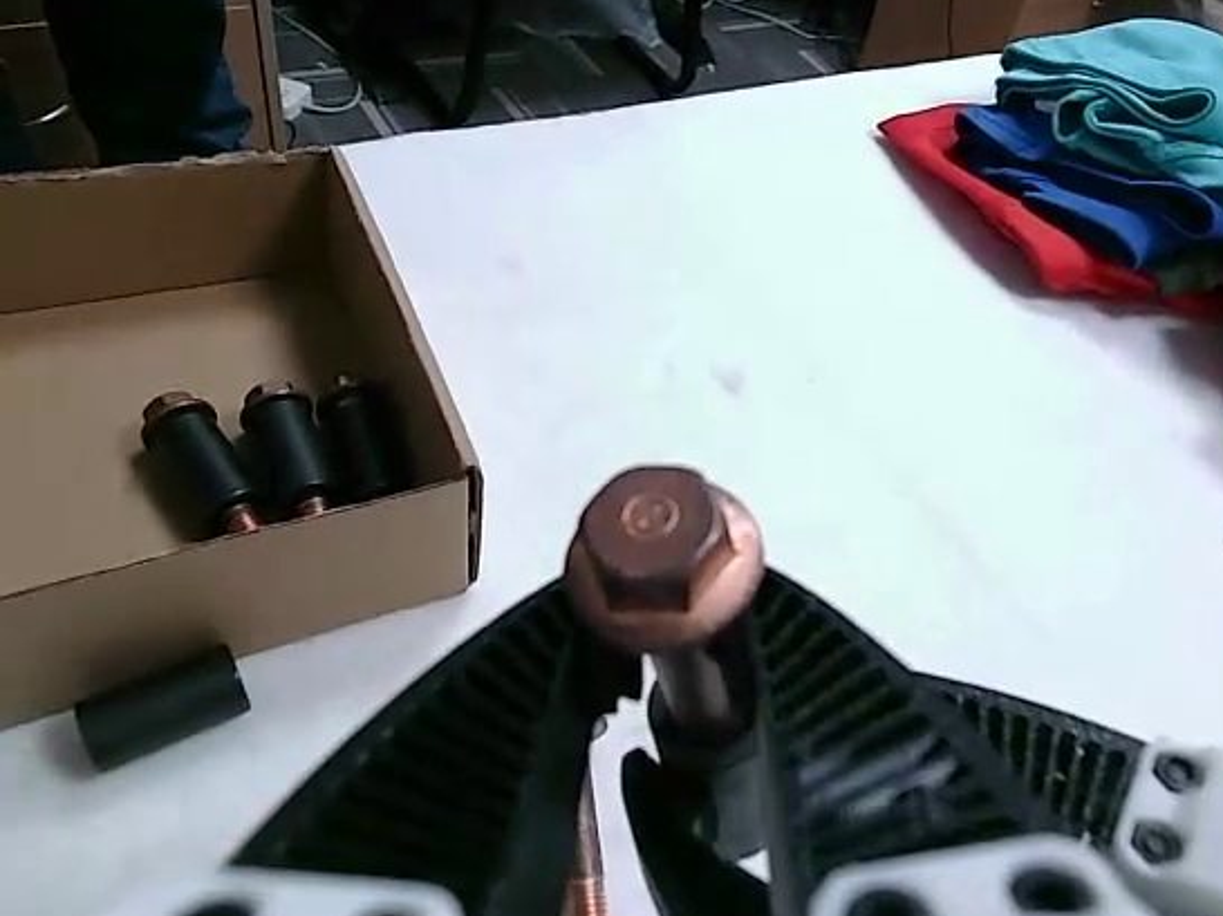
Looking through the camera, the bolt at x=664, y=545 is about 0.11 m away.
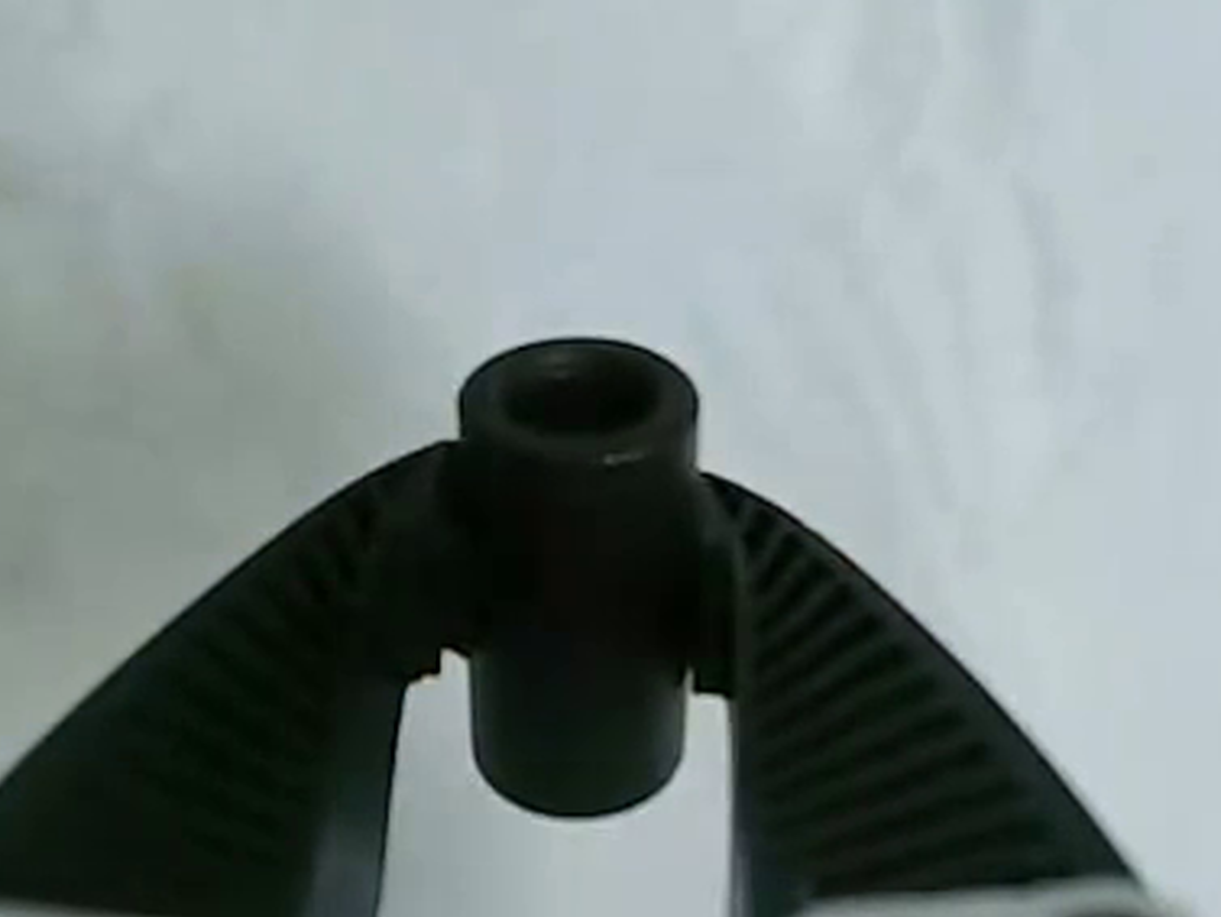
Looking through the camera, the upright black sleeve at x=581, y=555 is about 0.12 m away.
